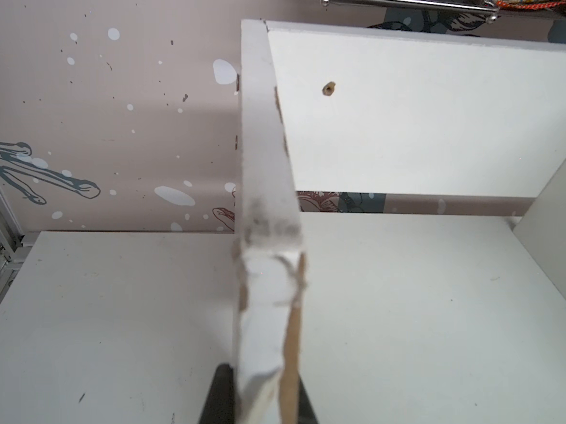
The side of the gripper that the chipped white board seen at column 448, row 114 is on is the right.
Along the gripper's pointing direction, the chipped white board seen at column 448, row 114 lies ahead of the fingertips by 0.095 meters.
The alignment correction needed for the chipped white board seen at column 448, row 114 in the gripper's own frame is 0.090 meters right and 0.051 meters up.
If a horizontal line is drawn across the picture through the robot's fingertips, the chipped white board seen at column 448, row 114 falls above it.
